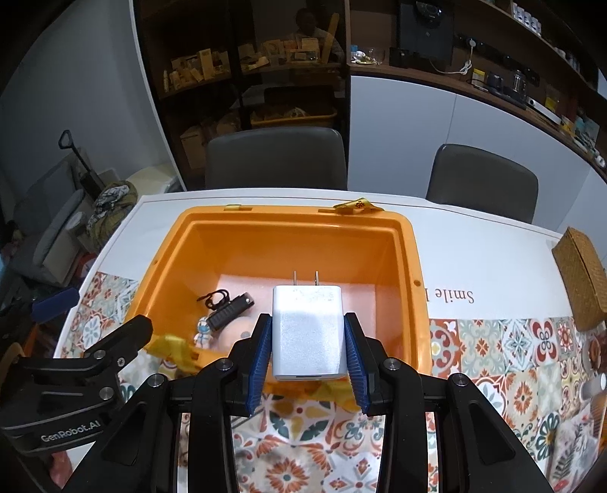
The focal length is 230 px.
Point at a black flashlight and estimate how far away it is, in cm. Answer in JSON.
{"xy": [228, 309], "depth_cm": 29.8}
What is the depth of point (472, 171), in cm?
43.2
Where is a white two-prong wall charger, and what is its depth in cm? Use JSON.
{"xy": [307, 334], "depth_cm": 10.6}
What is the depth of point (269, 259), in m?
0.330
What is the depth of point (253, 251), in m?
0.319
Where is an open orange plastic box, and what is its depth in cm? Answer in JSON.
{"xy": [412, 265], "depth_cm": 21.1}
